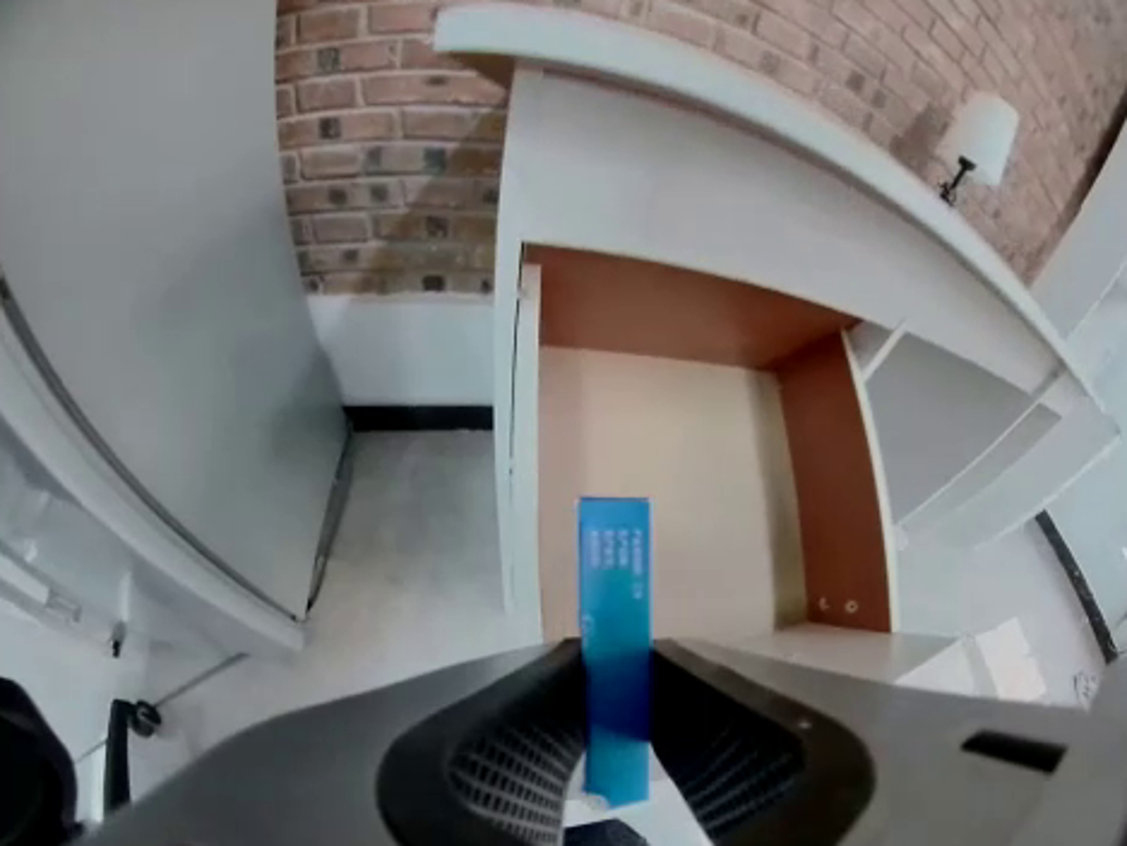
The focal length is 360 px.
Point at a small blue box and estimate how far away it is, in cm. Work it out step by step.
Position in the image: (611, 527)
Edge pixels: (582, 651), (650, 651)
Size in the image = 650 − 582 = 68 px
Real size ≈ 2.0 cm
Distance from the camera = focal length × real size / size in the image = 360 × 2.0 / 68 = 10.6 cm
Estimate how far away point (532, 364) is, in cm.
19.7
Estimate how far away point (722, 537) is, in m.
0.328
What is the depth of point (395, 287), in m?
0.647
